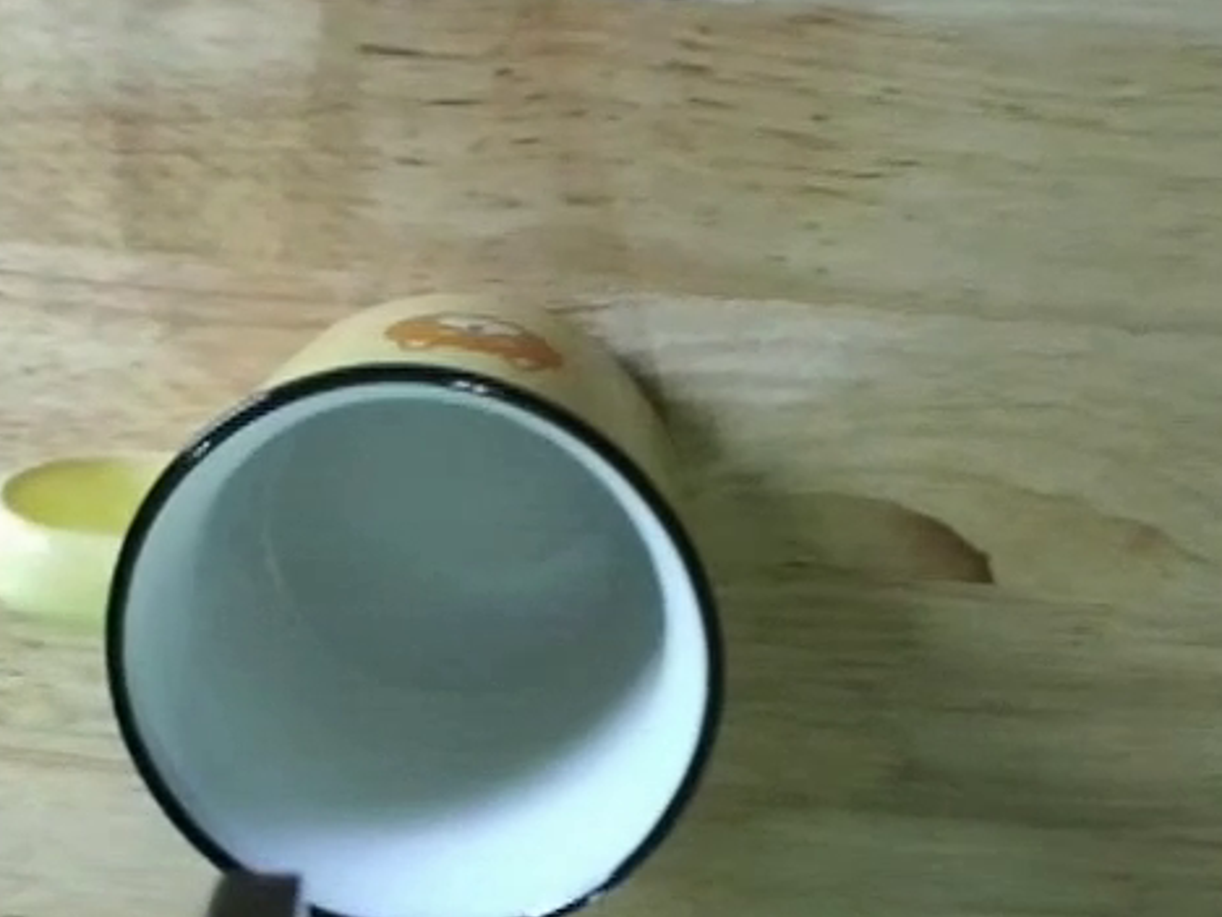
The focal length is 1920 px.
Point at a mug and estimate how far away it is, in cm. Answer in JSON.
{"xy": [411, 607], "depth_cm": 37.6}
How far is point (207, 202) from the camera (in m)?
0.354
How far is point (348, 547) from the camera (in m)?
0.371
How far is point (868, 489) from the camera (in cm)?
36.4
